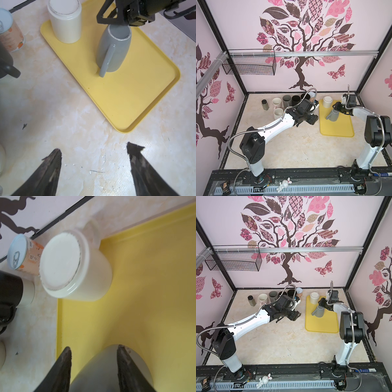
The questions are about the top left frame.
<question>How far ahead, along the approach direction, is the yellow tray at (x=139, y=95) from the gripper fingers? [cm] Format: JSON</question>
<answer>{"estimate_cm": 21.1}</answer>
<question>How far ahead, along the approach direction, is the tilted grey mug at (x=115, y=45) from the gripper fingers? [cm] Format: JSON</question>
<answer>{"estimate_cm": 19.5}</answer>
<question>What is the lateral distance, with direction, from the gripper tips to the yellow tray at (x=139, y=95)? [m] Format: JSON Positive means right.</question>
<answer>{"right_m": 0.130}</answer>
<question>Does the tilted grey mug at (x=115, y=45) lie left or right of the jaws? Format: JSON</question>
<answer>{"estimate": "right"}</answer>
